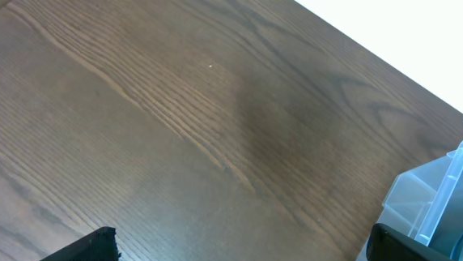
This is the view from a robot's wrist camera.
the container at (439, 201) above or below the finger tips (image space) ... above
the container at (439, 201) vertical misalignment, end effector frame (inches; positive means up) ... -4.3
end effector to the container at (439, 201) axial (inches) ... 6.4
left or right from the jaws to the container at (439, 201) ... right
